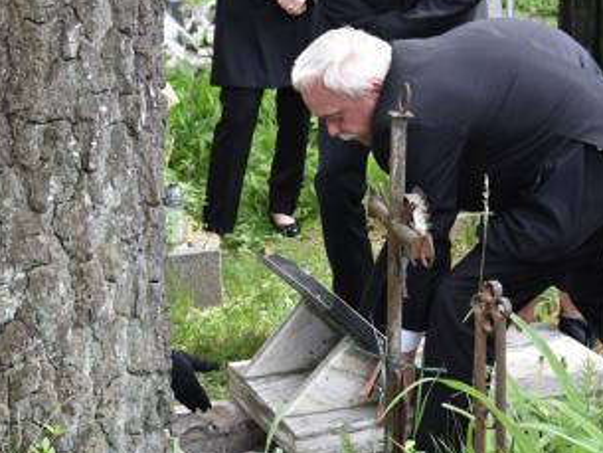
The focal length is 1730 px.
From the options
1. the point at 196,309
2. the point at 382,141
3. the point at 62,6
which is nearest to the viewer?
the point at 62,6

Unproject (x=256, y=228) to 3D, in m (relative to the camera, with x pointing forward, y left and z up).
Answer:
(7.09, 0.19, -0.01)

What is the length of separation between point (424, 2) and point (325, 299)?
1739 mm

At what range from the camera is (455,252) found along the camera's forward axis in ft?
21.0

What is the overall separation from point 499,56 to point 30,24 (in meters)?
1.22

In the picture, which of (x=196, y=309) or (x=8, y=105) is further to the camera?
(x=196, y=309)

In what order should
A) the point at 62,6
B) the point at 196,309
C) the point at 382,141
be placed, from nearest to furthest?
the point at 62,6, the point at 382,141, the point at 196,309

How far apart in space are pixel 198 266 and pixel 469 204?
79.9 inches

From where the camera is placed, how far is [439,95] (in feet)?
12.6

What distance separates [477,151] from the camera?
401 centimetres

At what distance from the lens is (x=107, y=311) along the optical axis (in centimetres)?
338

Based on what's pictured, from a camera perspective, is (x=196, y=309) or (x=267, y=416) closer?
(x=267, y=416)

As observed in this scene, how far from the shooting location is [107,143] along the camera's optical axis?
3.32m

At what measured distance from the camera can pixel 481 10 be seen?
802 cm

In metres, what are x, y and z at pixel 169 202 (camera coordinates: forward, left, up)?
(6.22, 0.48, 0.09)

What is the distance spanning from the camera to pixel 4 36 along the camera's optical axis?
3.24 metres

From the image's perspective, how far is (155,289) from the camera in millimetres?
3489

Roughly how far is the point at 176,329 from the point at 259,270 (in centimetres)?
84

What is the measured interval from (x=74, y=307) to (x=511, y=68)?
124 centimetres

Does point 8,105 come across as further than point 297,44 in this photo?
No

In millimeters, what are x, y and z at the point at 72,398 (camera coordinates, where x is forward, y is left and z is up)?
(3371, 445, -333)

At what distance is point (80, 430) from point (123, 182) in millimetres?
489

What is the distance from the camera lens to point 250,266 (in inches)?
262
